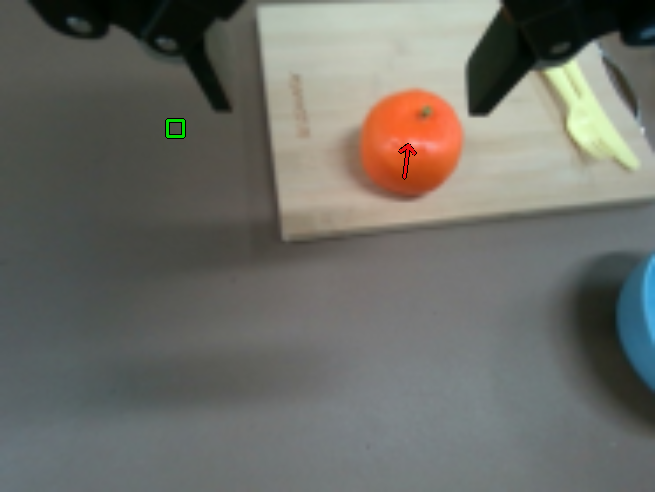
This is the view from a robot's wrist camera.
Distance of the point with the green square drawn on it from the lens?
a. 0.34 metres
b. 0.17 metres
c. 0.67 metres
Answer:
a. 0.34 metres
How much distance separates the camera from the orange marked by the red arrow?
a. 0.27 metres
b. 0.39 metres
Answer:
a. 0.27 metres
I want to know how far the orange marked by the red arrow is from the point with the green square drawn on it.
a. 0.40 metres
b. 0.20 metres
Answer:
b. 0.20 metres
